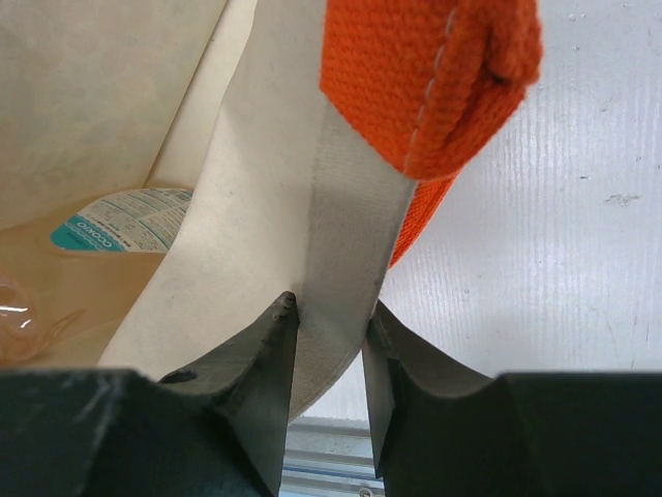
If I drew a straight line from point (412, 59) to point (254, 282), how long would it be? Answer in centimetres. Straight line: 10.2 cm.
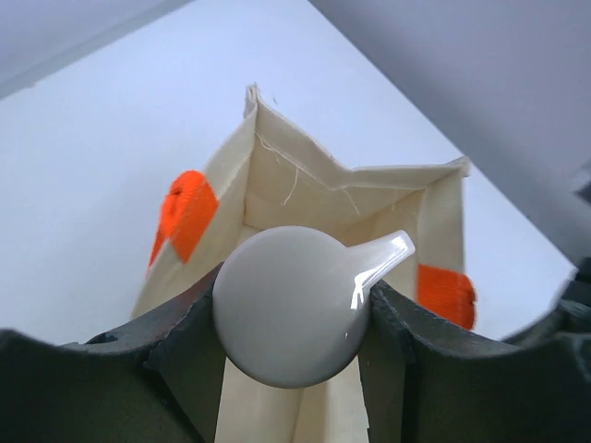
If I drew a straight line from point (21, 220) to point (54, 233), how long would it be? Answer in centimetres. Straight line: 3.9 cm.
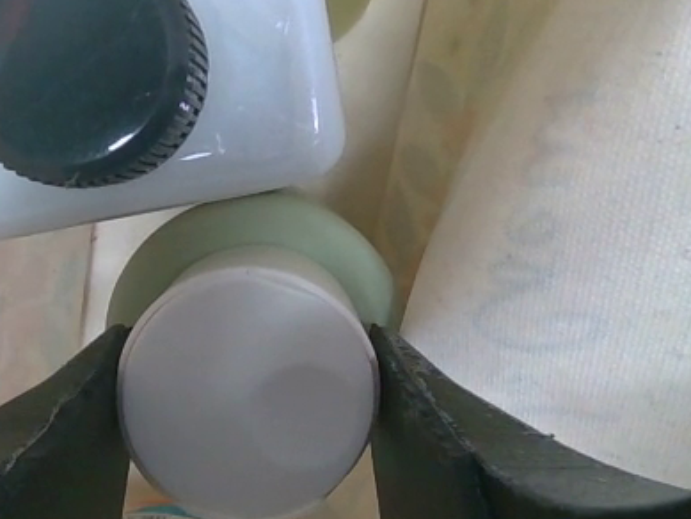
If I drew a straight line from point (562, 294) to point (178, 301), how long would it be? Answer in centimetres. Straight line: 6.6 cm.
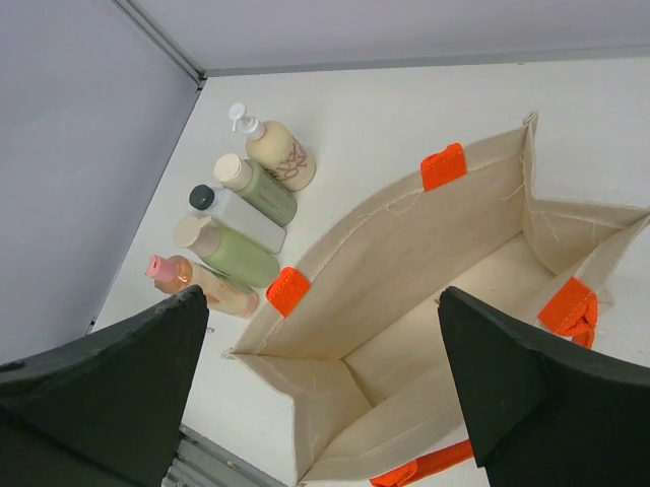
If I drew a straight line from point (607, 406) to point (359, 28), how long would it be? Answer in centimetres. Straight line: 74.8 cm.
